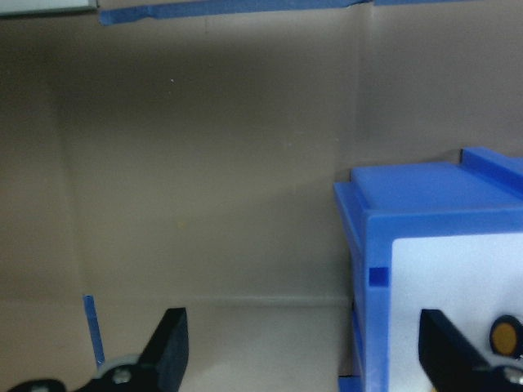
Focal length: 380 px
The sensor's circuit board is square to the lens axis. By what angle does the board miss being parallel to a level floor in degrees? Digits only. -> 17
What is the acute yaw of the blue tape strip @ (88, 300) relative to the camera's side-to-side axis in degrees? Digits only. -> 87
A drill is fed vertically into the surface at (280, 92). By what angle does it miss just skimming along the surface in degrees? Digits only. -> 90
